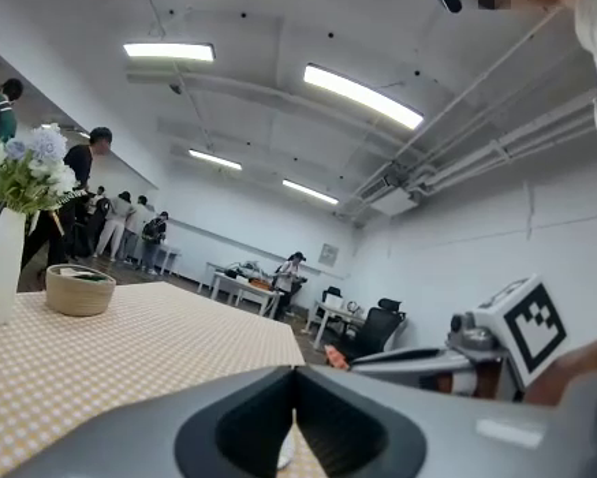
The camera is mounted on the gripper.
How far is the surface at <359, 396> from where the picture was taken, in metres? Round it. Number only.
0.06
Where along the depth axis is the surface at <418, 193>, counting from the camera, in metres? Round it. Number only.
3.19
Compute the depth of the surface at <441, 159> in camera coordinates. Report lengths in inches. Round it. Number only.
111
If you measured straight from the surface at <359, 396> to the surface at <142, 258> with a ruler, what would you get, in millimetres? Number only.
5798
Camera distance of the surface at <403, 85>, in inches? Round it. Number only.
85
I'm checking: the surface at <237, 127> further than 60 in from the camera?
Yes.
